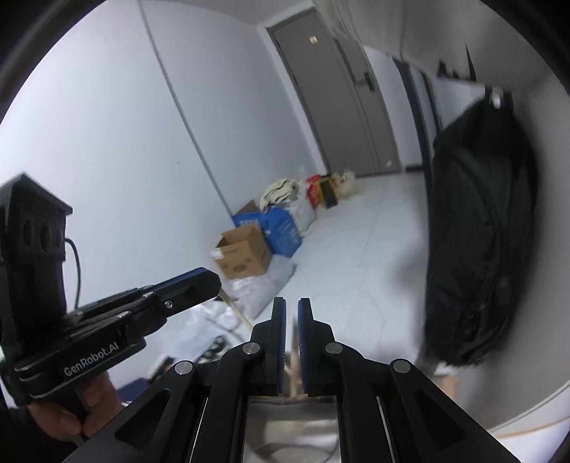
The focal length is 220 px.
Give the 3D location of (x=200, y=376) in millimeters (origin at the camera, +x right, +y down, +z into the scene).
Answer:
(-34, 48, 66)

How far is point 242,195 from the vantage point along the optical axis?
146.8 cm

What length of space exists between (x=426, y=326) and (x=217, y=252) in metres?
1.045

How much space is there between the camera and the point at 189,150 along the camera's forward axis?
1099mm

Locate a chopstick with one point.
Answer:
(294, 370)

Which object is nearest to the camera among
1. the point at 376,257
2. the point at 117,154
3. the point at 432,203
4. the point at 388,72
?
the point at 432,203

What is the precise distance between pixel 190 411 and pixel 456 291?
0.294 meters

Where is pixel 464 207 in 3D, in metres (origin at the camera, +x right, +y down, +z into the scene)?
(0.184, -0.043, 0.177)

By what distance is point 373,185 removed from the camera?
1.958m

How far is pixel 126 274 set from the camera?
0.815 meters

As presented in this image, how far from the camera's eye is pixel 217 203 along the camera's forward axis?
1.290 metres

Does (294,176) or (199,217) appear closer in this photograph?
(199,217)

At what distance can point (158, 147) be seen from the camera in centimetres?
93.4

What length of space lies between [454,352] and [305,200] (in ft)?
4.657

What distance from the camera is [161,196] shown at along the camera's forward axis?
97.7cm

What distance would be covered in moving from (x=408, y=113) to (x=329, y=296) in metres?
1.840

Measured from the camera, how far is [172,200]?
3.379ft

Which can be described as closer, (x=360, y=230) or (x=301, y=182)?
(x=360, y=230)
